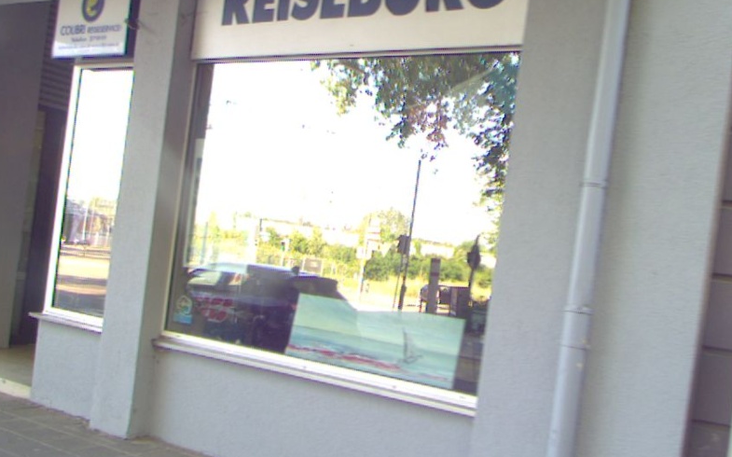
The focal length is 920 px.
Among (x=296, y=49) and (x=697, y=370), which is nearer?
(x=697, y=370)

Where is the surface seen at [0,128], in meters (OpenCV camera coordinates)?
(-3.48, -0.91, 8.84)

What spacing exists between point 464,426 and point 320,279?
533 centimetres

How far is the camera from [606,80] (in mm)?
4250

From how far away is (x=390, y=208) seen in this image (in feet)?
31.4

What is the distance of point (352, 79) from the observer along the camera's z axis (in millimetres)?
6848

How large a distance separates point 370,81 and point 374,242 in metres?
2.99

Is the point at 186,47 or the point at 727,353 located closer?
the point at 727,353

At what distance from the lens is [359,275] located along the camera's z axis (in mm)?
9653

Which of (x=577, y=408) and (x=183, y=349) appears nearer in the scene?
(x=577, y=408)

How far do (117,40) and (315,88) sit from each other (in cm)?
160

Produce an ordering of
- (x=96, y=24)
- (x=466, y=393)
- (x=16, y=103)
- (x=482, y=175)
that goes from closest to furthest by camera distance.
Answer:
(x=466, y=393)
(x=96, y=24)
(x=16, y=103)
(x=482, y=175)

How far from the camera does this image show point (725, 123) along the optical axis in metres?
3.98

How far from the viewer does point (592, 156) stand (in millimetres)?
4282

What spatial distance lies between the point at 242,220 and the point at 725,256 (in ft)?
9.94

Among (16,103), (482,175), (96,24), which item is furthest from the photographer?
(482,175)

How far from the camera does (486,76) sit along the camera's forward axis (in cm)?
620

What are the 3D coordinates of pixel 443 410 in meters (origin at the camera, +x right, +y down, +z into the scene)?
(0.41, 0.92, 4.78)

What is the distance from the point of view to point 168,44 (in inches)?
244

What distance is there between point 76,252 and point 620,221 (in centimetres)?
430

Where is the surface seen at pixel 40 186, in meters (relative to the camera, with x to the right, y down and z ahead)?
(-3.34, -0.41, 9.50)

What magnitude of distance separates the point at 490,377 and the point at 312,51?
2177 mm

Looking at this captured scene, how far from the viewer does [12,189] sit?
29.5ft
